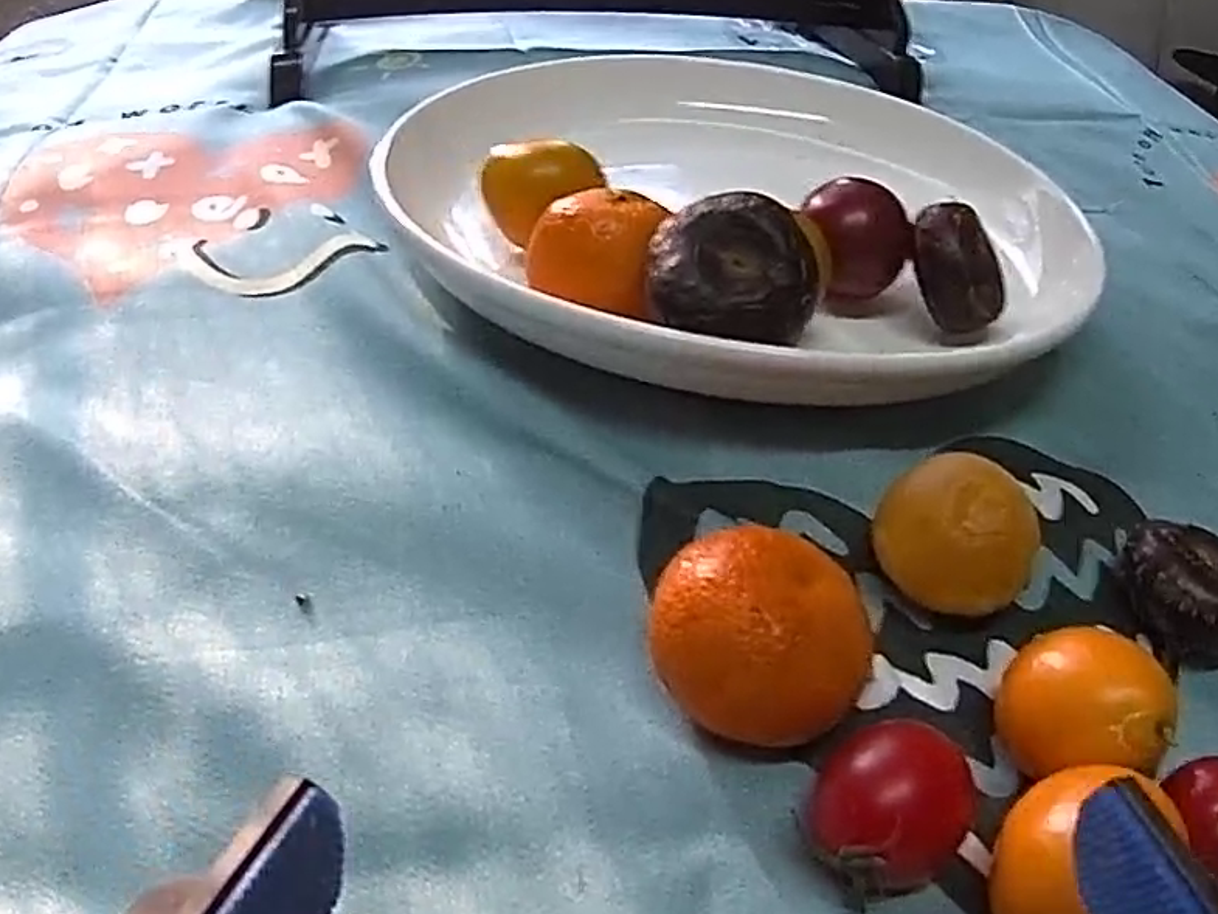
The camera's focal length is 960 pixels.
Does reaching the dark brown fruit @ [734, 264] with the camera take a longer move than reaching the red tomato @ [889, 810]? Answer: yes
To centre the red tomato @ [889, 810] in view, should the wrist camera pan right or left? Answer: right
